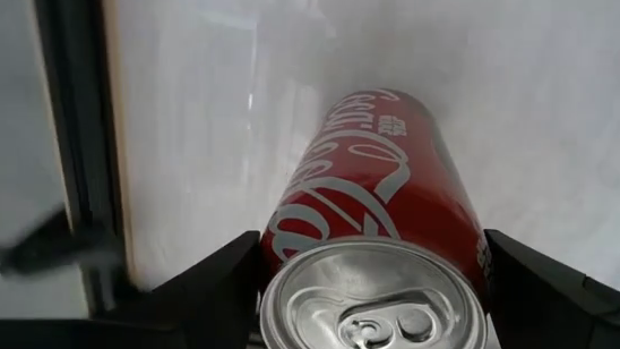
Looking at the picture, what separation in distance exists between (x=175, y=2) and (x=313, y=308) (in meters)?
0.156

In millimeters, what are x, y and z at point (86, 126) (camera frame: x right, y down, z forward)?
(-118, -25, 198)

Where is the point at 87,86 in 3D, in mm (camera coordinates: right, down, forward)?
(-112, -44, 190)

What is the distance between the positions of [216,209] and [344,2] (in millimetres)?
137

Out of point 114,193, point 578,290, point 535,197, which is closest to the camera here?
point 578,290

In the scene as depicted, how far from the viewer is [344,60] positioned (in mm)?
178

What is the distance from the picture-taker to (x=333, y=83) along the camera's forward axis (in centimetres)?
18.3

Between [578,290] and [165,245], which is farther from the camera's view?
[165,245]

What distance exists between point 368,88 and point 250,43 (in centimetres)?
6.1

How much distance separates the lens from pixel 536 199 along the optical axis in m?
0.200

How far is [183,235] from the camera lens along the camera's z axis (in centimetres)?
23.8

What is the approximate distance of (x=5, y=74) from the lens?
0.664ft

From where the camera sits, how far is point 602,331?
0.173 feet

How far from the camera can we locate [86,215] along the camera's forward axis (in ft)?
0.735

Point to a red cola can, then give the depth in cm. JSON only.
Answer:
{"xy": [381, 190], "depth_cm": 8.7}

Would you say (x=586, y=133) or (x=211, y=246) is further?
(x=211, y=246)

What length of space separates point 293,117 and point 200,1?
68 mm

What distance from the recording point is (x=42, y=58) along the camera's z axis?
179mm
